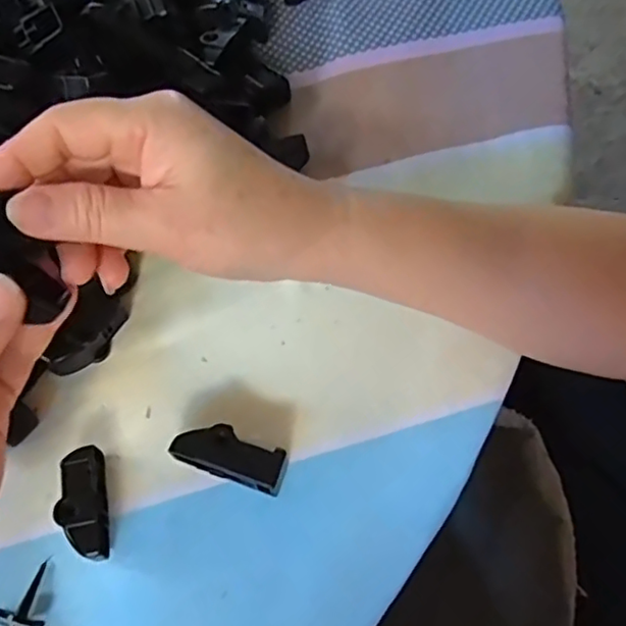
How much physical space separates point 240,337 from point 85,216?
0.113 m

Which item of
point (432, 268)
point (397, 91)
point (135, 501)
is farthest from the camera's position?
point (397, 91)

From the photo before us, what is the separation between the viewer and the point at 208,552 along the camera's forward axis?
278 millimetres

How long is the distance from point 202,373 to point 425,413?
108mm

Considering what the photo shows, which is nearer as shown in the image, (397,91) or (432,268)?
(432,268)

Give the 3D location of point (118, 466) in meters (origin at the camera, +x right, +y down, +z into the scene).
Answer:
(-0.088, 0.069, 0.293)

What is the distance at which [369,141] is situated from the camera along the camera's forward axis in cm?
36.6

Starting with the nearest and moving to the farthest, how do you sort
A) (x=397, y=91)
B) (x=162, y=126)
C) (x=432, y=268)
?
(x=162, y=126) → (x=432, y=268) → (x=397, y=91)

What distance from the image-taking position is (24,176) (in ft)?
0.738

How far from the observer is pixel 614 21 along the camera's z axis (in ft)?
5.013

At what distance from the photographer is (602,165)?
133.8cm

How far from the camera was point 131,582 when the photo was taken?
273mm

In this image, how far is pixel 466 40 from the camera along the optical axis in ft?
1.312

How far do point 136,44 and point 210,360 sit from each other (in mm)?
168

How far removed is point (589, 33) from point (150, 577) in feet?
5.401

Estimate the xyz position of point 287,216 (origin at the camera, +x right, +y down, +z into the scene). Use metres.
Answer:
(-0.009, -0.034, 0.229)

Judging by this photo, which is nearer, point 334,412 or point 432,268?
point 432,268

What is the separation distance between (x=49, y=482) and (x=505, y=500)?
364mm

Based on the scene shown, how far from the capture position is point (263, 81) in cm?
36.6

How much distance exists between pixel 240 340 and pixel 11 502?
0.403 ft

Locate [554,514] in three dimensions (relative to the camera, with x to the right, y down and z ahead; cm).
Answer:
(17.3, 14.4, 46.0)

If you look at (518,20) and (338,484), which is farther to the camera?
(518,20)

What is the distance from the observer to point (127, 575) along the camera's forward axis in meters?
0.274
